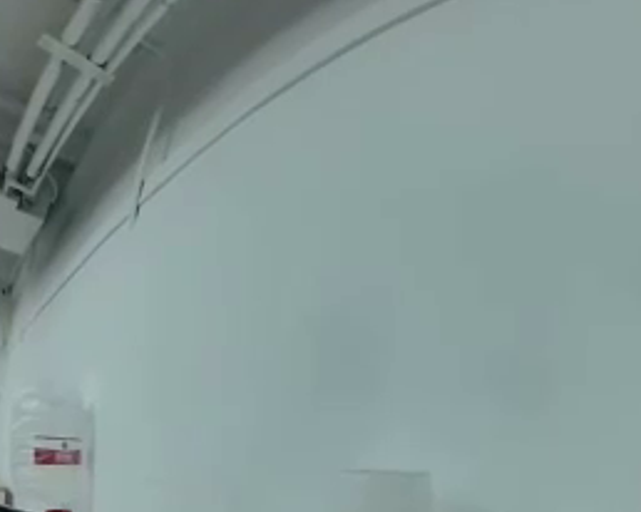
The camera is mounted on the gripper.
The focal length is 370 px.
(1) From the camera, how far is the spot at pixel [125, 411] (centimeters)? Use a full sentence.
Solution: Along the camera's viewing axis, the spot at pixel [125, 411] is 110.1 cm out.
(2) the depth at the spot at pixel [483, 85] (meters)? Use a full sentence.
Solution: Measured from the camera, the spot at pixel [483, 85] is 0.715 m away.
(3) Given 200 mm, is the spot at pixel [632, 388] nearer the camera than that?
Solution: No.
